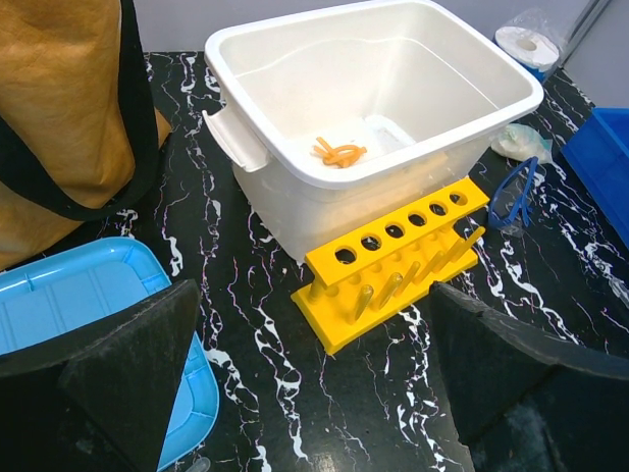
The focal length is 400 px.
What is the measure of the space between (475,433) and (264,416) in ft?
1.002

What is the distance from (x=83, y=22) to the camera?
268 millimetres

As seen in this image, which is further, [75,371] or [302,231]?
[302,231]

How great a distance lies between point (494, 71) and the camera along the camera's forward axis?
0.482m

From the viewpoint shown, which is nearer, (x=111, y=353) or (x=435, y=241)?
(x=111, y=353)

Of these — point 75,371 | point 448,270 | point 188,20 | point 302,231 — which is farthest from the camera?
point 188,20

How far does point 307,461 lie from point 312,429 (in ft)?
0.088

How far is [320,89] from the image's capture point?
53.4 cm

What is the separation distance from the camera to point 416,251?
1.613ft

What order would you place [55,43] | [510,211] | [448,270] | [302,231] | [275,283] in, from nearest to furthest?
[55,43]
[302,231]
[275,283]
[448,270]
[510,211]

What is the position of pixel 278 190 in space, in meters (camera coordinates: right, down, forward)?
(-0.036, -0.046, 0.403)

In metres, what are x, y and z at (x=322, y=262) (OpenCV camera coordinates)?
(0.008, 0.025, 0.373)

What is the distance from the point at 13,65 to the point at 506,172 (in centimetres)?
61.6

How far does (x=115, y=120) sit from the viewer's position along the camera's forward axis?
0.388 meters

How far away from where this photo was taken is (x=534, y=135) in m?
0.636

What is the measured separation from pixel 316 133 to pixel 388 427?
40.3 cm

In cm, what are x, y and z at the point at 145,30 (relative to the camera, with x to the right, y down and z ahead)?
(-26.8, -32.6, 62.7)

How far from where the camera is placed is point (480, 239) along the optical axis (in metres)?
0.537

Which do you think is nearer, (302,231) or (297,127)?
(302,231)

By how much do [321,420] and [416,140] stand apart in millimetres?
433

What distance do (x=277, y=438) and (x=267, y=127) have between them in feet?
0.921

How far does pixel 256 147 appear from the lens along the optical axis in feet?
1.184

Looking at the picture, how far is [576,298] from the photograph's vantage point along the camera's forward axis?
0.505 m
